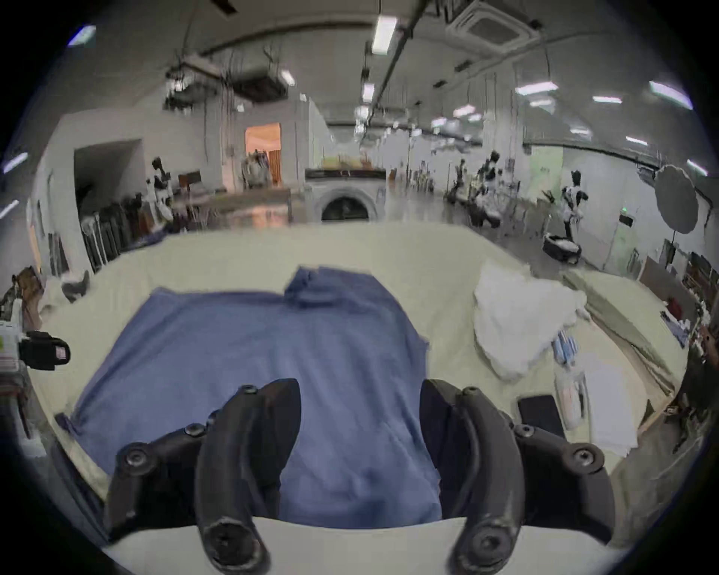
Estimate the distance from the camera to the point at [316, 371]. In m, please. Reply in plain English.

That's 0.30 m.

camera to the point at [369, 153] distance pls
In m, please. Reply in plain English.

Roughly 6.68 m from the viewpoint.

How far apart are the point at [255, 369] and the point at [429, 145] in real space, point to point (m)? Reply in plain English.

~8.24 m

9 m — is the point at [224, 128] closer than that to the camera? Return a boolean.

true

Could you estimate how far the point at [298, 299] is from the camera (m)? Reply in plain English.

0.42 m from the camera.

Is the camera closer to the point at [429, 145] than to the point at [255, 369]? Return a boolean.

false

Determine the distance from the point at [224, 128] to the point at [316, 371]. In m, please. Reply in plain English.

My estimate is 7.05 m.

